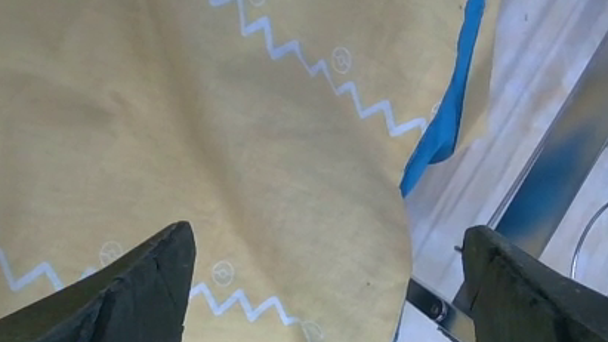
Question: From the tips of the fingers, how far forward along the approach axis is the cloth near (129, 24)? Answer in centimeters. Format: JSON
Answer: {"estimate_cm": 9.5}

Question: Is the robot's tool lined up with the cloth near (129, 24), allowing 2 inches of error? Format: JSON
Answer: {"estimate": false}

